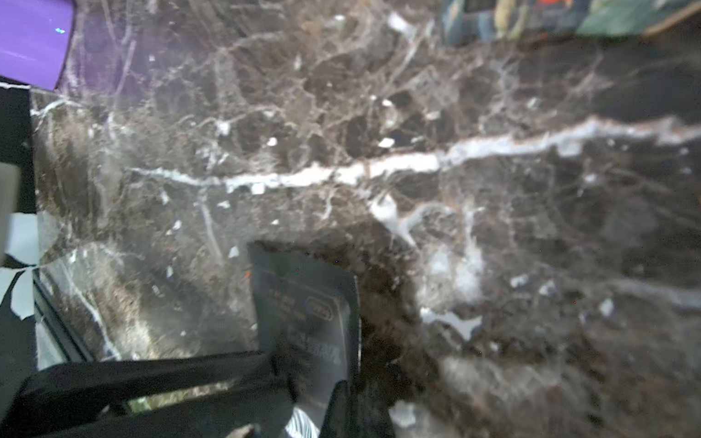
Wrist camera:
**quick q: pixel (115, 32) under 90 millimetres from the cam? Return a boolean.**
false

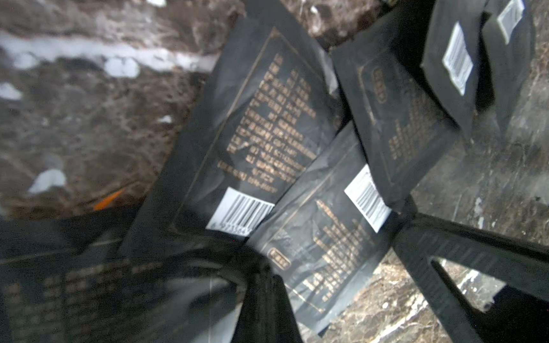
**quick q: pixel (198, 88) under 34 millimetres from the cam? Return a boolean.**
false

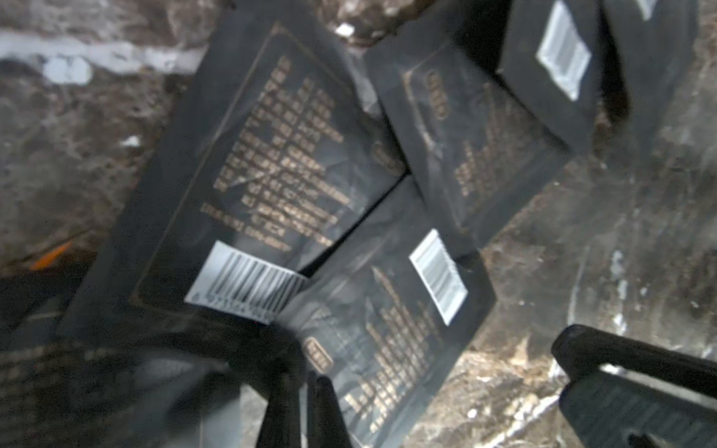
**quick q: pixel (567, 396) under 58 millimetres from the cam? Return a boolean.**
false

